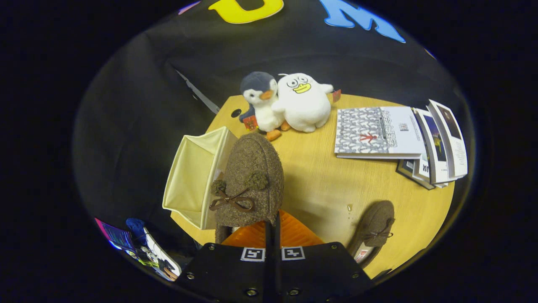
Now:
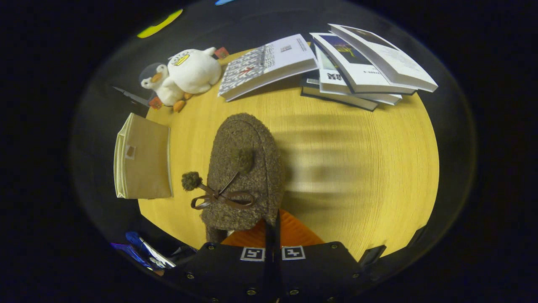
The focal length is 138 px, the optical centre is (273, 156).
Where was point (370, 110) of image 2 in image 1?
[428, 189]
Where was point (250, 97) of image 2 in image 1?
[358, 160]
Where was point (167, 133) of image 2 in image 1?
hidden
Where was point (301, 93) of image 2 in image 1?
[396, 170]
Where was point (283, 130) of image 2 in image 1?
[380, 198]
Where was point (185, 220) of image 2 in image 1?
hidden
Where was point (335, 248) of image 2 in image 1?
on the gripper
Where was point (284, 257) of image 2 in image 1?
on the gripper
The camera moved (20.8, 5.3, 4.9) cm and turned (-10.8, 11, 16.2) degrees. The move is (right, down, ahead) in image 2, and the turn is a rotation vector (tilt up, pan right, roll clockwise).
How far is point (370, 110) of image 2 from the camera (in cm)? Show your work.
Match in image 1: (428, 189)
Lens distortion: too large to triangulate
Estimated depth: about 21.6 cm
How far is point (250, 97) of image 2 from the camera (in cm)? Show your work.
Match in image 1: (358, 160)
Lens distortion: too large to triangulate
Estimated depth: about 29.6 cm
